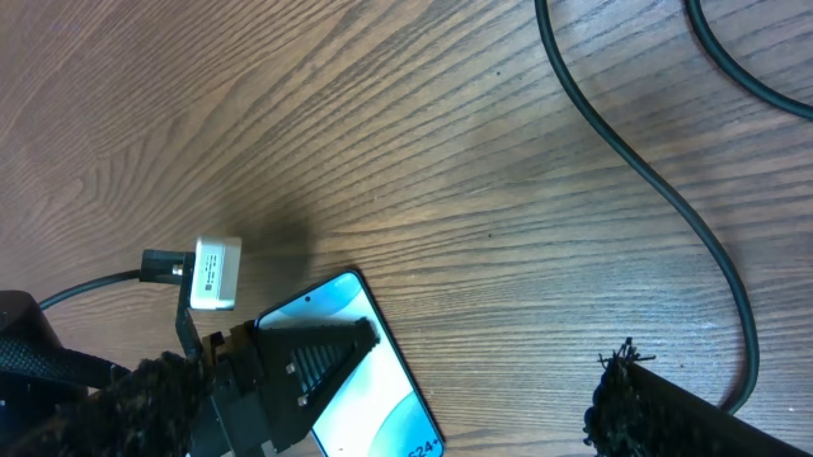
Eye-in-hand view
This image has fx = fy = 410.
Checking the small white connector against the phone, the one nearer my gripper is the small white connector.
